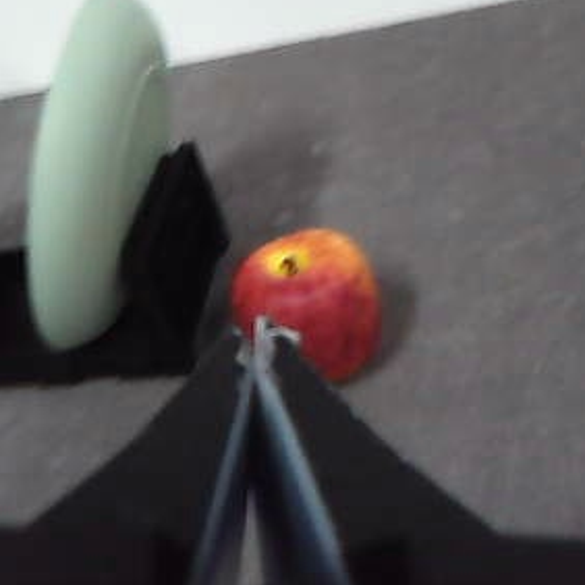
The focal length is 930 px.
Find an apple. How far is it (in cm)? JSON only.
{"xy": [305, 279], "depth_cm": 43.3}
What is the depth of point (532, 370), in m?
0.43
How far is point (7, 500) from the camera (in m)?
0.45
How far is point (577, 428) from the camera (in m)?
0.40
